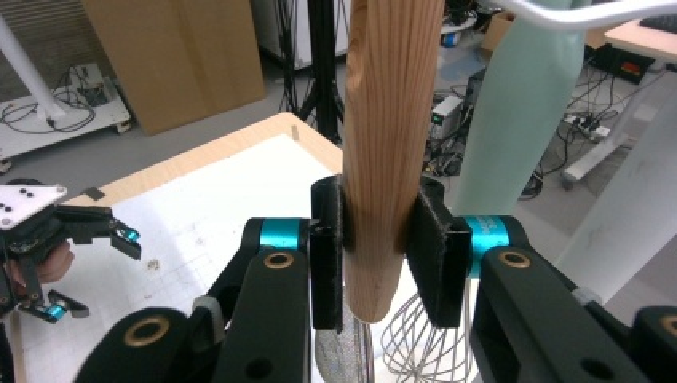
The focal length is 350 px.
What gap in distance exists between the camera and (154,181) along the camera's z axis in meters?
0.677

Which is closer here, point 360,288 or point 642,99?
point 360,288

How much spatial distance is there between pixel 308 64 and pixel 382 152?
7.459ft

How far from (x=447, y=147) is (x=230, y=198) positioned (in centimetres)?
138.2

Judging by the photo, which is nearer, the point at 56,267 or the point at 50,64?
the point at 56,267

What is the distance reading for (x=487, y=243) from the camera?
0.259 feet

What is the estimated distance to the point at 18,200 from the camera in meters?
0.328

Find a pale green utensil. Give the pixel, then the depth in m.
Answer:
(527,102), 0.099 m

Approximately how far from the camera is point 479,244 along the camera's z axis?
0.079 m

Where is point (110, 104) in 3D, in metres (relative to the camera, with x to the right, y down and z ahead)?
(-1.310, -0.495, 1.977)

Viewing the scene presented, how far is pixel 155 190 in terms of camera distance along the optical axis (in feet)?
2.110

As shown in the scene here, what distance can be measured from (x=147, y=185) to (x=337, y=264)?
0.695 m

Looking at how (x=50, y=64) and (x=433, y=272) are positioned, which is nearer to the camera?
(x=433, y=272)

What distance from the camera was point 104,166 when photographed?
5.603ft

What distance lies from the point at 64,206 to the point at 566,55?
0.486 m

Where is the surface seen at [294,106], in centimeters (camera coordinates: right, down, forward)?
(-19.7, -37.4, 153.6)

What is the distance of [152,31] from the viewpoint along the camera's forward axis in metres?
1.637

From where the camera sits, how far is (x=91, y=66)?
2076 millimetres
